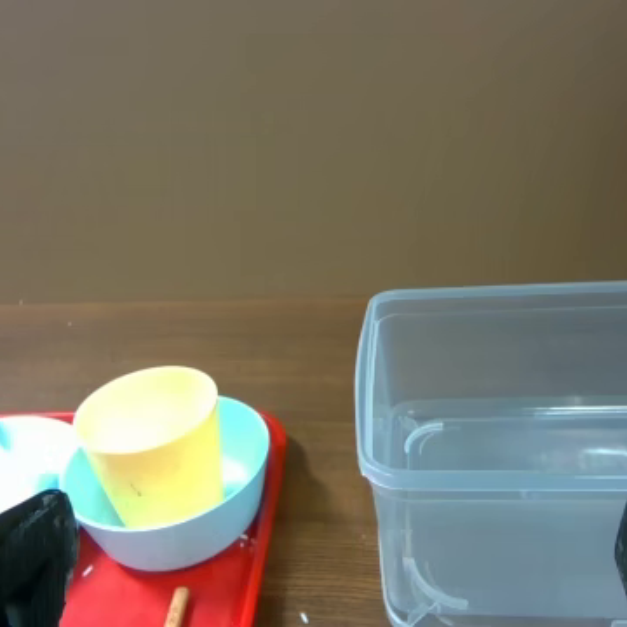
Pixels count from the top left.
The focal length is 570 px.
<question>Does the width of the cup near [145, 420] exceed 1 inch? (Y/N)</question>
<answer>Y</answer>
